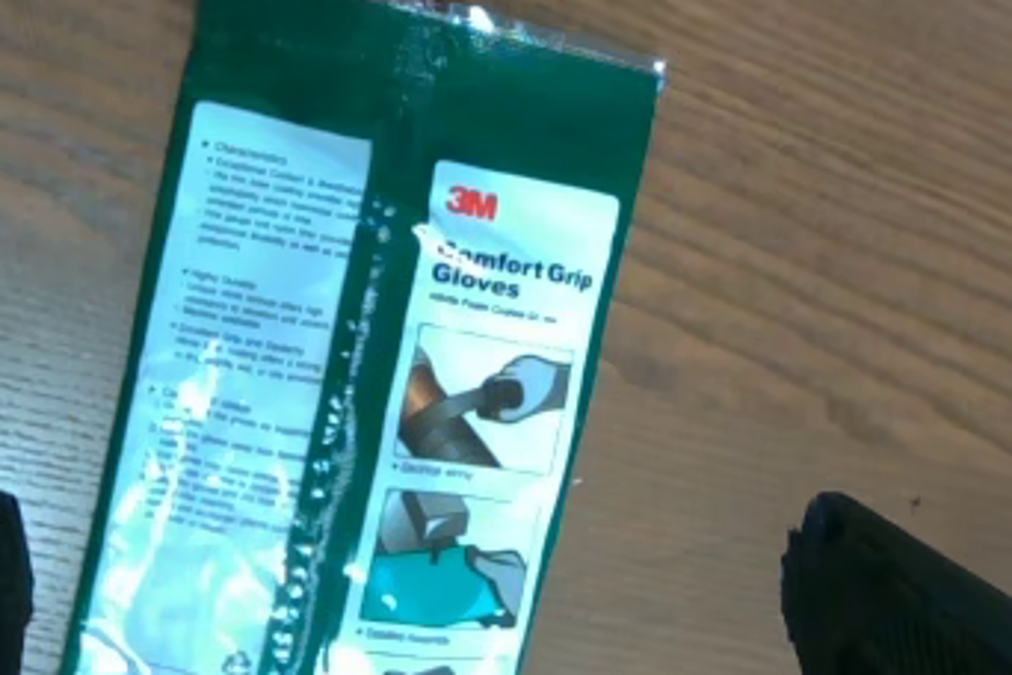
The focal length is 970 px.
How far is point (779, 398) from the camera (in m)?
0.33
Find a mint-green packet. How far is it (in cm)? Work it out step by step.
Pixel: (409, 143)
Edges: (133, 340), (574, 439)
Size in the image = sqrt((574 - 133)**2 + (439 - 340)**2) = 452 px
True size ~ 13.4 cm
Depth = focal length * true size / size in the image = 970 * 13.4 / 452 = 28.8 cm
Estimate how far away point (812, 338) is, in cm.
32.8
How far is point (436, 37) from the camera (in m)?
0.28
